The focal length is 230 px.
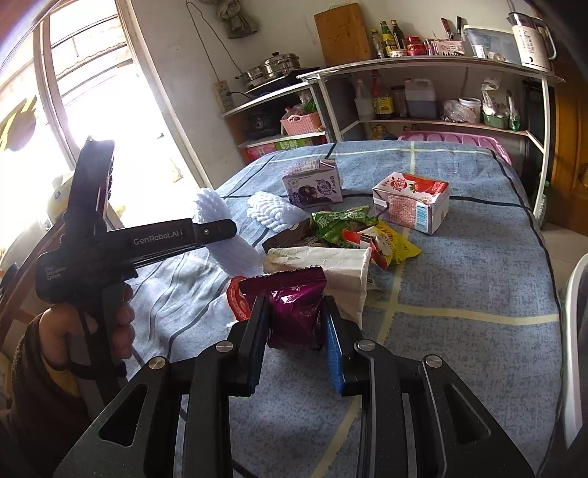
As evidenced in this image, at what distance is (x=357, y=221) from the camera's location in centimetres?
21.0

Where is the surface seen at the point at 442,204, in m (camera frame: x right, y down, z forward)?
(0.148, -0.042, 0.185)

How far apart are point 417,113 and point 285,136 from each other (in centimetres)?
73.6

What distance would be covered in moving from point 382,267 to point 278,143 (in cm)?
128.6

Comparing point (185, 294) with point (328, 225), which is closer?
point (328, 225)

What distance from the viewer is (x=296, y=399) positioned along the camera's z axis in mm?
125

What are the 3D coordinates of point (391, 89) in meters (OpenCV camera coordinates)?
(0.526, -0.845, 0.905)

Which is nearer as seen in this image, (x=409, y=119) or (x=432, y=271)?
(x=432, y=271)

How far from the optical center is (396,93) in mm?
898

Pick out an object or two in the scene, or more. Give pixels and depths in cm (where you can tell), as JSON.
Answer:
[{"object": "yellow packet", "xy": [397, 245], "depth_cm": 17.9}, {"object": "green snack packet", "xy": [338, 224], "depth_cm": 21.8}, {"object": "red wrapper", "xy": [235, 298], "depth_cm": 15.4}, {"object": "red-and-white strawberry milk carton", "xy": [411, 206], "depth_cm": 19.3}, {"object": "flattened cream paper bag", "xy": [323, 265]}, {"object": "crumpled purple foil snack bag", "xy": [294, 305], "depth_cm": 11.2}]

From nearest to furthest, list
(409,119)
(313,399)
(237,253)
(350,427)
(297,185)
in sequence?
1. (350,427)
2. (313,399)
3. (237,253)
4. (297,185)
5. (409,119)

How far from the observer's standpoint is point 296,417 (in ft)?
0.372

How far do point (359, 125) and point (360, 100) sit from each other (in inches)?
6.69

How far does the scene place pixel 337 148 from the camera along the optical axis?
0.438m

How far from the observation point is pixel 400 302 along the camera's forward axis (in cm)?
15.6

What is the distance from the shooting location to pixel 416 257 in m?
0.178

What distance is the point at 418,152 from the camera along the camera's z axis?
326 mm

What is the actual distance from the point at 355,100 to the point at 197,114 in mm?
943
